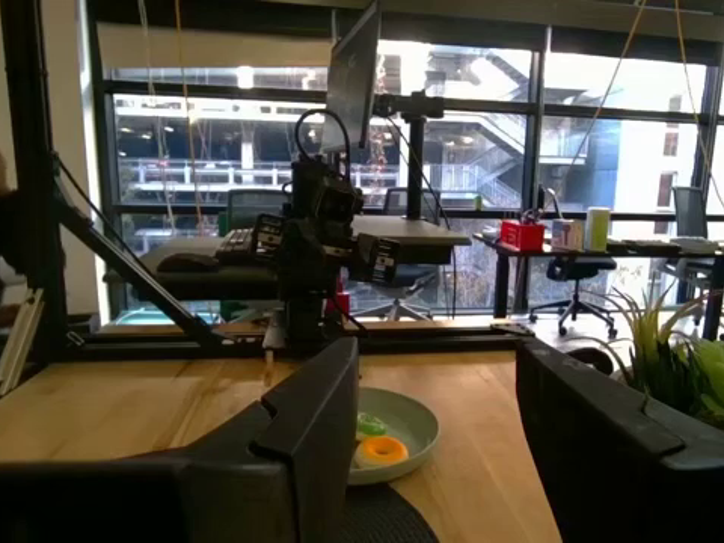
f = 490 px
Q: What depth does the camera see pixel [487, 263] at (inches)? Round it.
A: roughly 126 in
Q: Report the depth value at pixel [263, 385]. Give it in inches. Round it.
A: roughly 25 in
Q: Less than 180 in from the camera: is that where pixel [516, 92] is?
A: yes
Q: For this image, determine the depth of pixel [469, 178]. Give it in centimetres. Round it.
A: roughly 337 cm
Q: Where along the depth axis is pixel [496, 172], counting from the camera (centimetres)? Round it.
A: roughly 338 cm
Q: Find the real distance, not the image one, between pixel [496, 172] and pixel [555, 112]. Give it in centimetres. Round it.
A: roughly 59 cm
